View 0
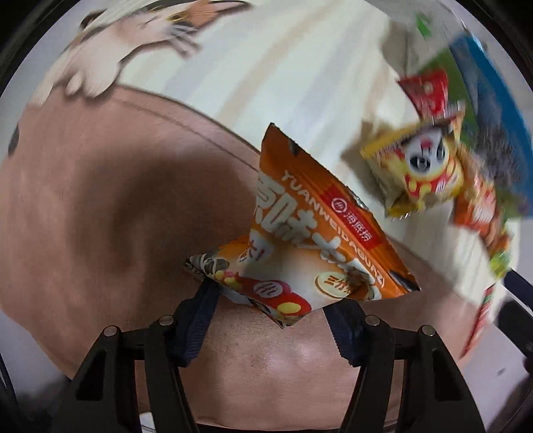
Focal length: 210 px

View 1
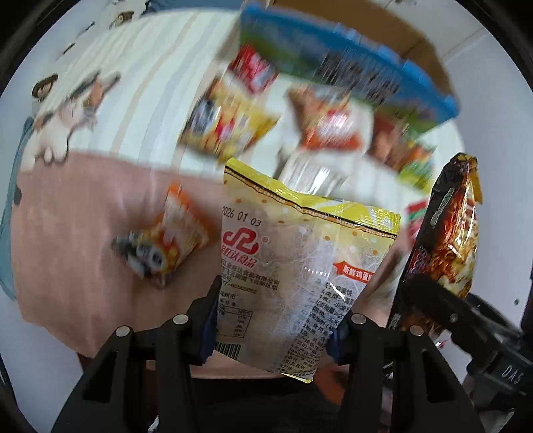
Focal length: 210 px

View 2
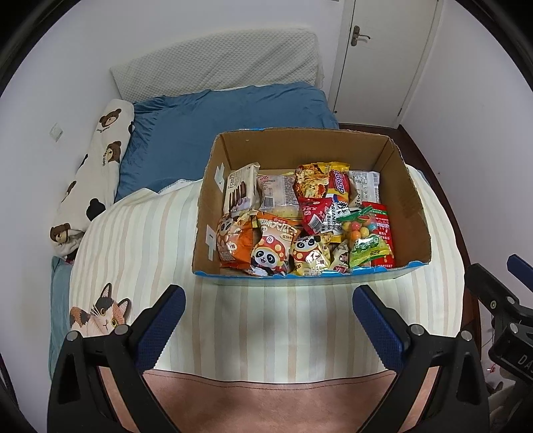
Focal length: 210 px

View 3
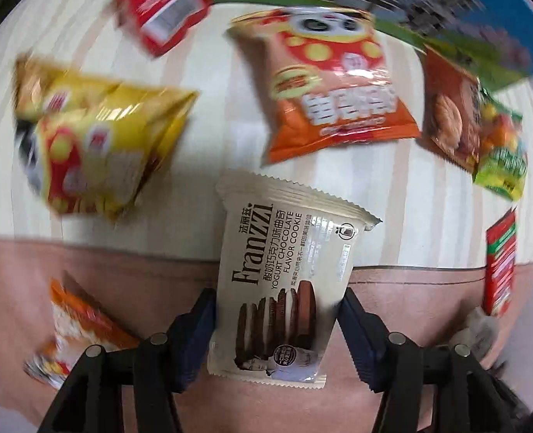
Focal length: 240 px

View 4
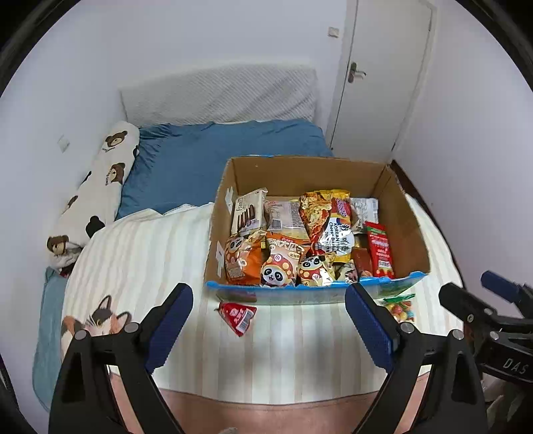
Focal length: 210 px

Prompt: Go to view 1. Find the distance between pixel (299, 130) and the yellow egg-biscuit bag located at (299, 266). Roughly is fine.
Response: A string stretched from pixel (299, 130) to the yellow egg-biscuit bag located at (299, 266) would measure 23 centimetres.

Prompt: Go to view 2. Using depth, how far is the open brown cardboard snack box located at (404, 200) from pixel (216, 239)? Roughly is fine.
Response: The distance from the open brown cardboard snack box located at (404, 200) to pixel (216, 239) is 32 centimetres.

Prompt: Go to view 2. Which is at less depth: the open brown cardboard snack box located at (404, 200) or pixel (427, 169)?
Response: Of the open brown cardboard snack box located at (404, 200) and pixel (427, 169), the camera is closer to the open brown cardboard snack box located at (404, 200).

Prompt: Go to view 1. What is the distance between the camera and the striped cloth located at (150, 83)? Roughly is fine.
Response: From where the picture was taken, the striped cloth located at (150, 83) is about 22 centimetres away.

